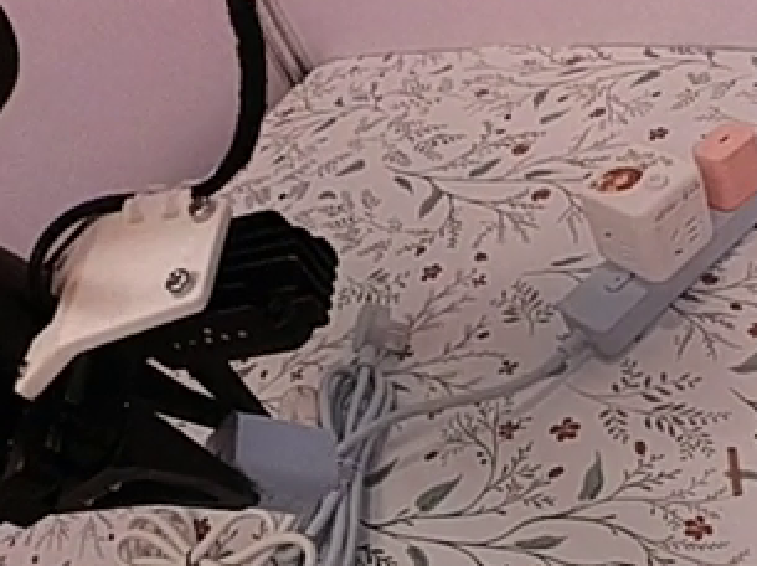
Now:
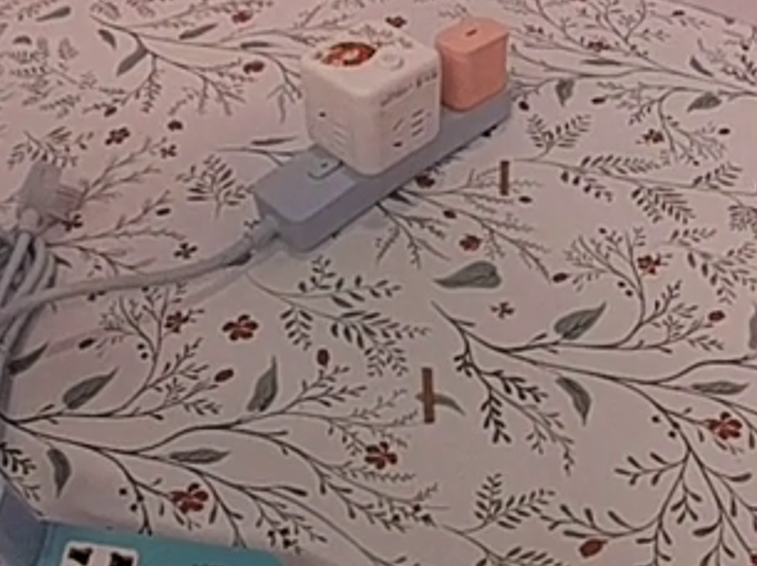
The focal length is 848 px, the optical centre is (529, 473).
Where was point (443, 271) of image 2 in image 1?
[736, 359]
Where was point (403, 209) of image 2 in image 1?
[694, 308]
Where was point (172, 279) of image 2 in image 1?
[500, 393]
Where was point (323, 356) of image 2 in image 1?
[641, 446]
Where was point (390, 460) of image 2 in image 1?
[707, 531]
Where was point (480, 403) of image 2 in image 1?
out of view
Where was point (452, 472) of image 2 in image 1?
out of view
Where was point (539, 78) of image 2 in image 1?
out of view
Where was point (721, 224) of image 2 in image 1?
out of view
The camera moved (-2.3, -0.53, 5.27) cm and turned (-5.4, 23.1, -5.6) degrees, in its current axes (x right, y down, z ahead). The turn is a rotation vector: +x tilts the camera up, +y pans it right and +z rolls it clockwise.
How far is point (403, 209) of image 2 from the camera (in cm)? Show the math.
Same point in image 1: (694, 308)
Lens distortion: too large to triangulate
Estimated depth ≈ 45.2 cm
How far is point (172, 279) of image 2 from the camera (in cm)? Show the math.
Same point in image 1: (500, 393)
Lens distortion: too large to triangulate
Estimated depth ≈ 41.1 cm
